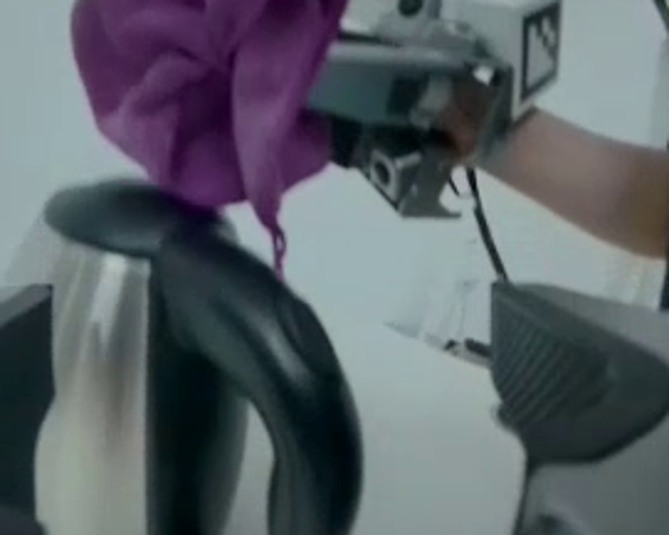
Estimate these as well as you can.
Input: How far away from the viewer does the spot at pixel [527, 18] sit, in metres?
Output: 0.147 meters
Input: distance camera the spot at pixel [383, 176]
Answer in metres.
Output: 0.212 meters
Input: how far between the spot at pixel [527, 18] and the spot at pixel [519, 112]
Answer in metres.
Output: 0.051 meters
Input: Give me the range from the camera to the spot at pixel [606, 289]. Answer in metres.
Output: 1.363 meters
